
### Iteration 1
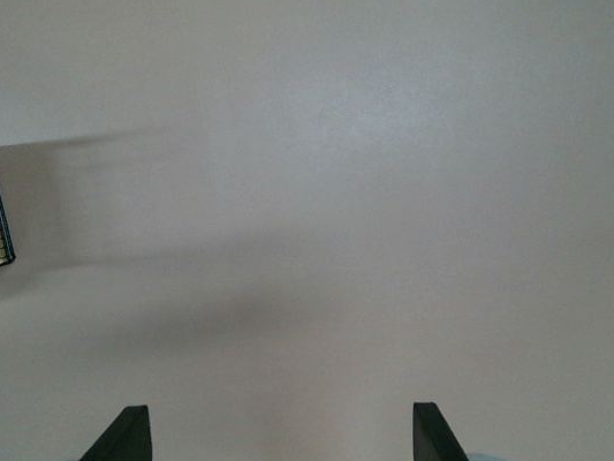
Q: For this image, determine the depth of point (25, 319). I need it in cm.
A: Approx. 63.7 centimeters.
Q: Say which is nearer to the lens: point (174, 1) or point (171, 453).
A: Point (174, 1).

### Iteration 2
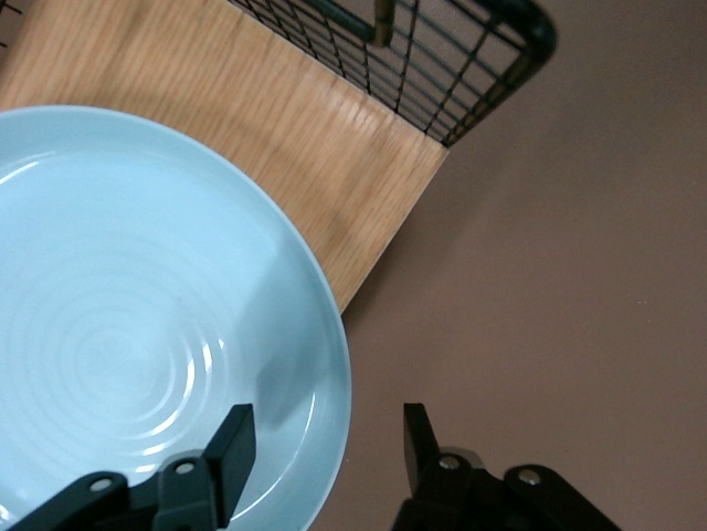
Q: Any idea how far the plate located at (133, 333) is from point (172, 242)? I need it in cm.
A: Approx. 4.2 centimeters.

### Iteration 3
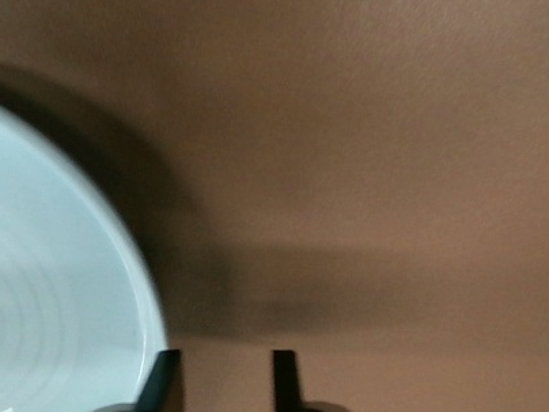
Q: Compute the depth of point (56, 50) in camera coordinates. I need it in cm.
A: Approx. 15.2 centimeters.

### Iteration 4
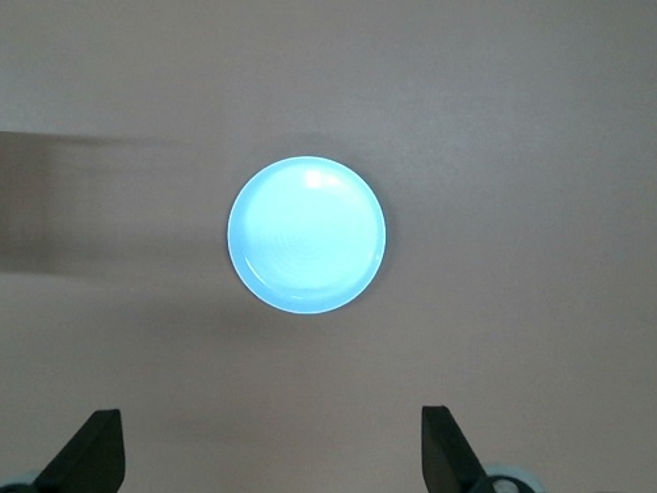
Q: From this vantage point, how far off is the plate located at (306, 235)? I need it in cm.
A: Approx. 60.6 centimeters.
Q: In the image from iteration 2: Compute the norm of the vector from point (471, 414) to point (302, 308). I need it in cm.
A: Approx. 22.9 centimeters.
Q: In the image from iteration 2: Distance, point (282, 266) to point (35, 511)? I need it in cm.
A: Approx. 9.2 centimeters.
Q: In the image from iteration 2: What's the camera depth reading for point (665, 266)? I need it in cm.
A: Approx. 30.6 centimeters.
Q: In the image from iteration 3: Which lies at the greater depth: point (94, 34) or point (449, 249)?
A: Point (449, 249).
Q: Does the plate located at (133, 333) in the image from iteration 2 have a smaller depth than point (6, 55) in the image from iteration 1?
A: Yep.
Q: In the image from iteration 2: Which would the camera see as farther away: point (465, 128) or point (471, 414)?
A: Point (471, 414).
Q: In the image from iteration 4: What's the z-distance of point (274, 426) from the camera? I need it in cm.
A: Approx. 63.8 centimeters.
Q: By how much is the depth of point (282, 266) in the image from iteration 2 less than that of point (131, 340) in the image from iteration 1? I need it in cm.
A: 48.8 centimeters.
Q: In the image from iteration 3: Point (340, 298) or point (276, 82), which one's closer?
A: Point (276, 82).
